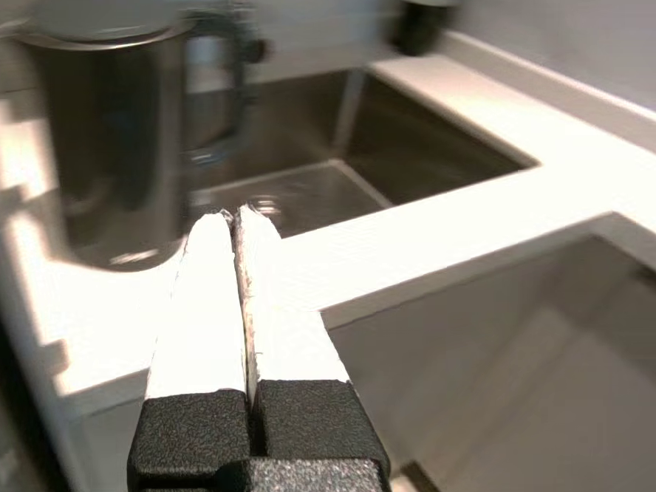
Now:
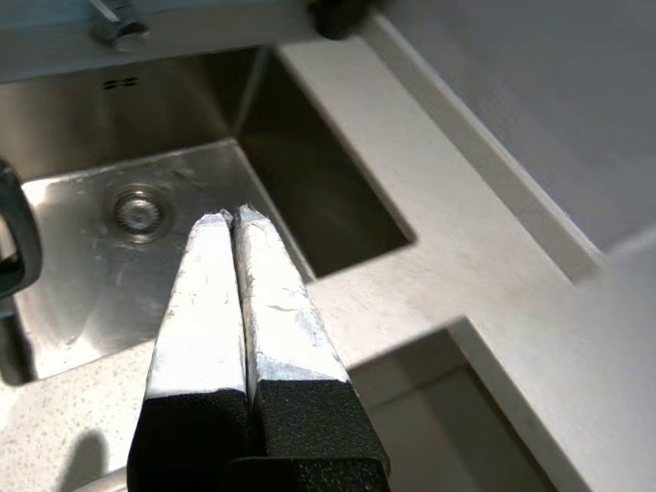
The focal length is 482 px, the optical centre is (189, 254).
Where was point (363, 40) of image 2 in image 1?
[441, 54]
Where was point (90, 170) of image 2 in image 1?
[218, 188]
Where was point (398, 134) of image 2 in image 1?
[496, 104]
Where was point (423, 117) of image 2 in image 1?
[515, 93]
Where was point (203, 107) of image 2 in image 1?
[310, 127]
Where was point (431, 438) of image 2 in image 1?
[617, 384]
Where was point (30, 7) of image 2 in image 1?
hidden
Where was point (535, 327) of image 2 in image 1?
out of view
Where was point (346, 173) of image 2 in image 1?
[456, 139]
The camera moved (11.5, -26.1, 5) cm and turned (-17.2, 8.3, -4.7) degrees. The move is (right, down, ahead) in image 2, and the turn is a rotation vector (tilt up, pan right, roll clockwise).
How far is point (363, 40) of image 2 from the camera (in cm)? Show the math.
Same point in image 1: (441, 54)
Lens distortion: small
Corrected for the turn = (441, 54) rotated by (17.2, -8.3, 4.7) degrees = (417, -100)
Parallax in y = -100 - 40 = -140 px
Pixels from centre = -100 - 254 = -354 px
Depth = (focal length · move down - pixels from centre · move ahead) / parallax = (482 · (-26.1) - (-354) · 5) / (-140) = (-12580.2 - (-1770)) / (-140) = -10810.2 / (-140) = 77.2 cm
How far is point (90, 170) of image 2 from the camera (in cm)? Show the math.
Same point in image 1: (218, 188)
Lens distortion: small
Corrected for the turn = (218, 188) rotated by (17.2, -8.3, 4.7) degrees = (159, 29)
Parallax in y = 29 - 170 = -141 px
Pixels from centre = 29 - 254 = -225 px
Depth = (focal length · move down - pixels from centre · move ahead) / parallax = (482 · (-26.1) - (-225) · 5) / (-141) = (-12580.2 - (-1125)) / (-141) = -11455.2 / (-141) = 81.2 cm
